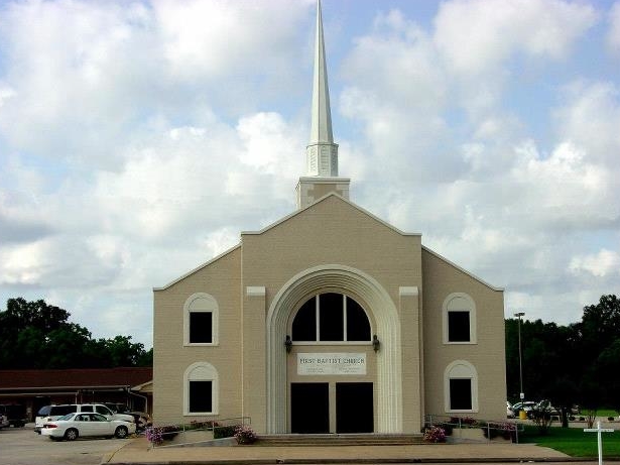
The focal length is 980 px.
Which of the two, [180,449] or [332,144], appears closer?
[180,449]

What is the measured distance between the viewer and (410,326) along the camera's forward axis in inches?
1556

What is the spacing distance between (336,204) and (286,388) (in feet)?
25.7

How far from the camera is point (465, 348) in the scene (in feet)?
134

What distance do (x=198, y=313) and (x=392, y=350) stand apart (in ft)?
26.9

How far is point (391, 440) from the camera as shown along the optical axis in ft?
123

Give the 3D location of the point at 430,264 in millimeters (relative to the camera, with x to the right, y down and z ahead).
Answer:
(5130, 1369, 41472)

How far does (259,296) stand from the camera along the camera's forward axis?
129ft

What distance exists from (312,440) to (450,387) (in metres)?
6.98

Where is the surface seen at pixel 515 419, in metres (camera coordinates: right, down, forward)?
(14.31, 12.98, 68.04)

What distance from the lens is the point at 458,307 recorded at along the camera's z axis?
135 feet

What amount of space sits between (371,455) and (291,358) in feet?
29.3

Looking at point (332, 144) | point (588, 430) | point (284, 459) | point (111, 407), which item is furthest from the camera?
point (111, 407)

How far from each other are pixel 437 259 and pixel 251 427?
10542mm

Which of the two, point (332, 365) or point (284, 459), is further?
point (332, 365)

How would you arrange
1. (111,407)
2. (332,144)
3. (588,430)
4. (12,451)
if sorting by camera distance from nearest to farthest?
1. (588,430)
2. (12,451)
3. (332,144)
4. (111,407)

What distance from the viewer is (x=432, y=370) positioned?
40.7m

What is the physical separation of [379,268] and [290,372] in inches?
220

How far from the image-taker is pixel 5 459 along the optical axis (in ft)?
106

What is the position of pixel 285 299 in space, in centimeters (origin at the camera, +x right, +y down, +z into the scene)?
(-98, 270, 3971)

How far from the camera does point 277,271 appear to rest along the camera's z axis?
3987cm

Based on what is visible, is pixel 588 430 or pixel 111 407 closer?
pixel 588 430

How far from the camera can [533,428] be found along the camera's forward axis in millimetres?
48264
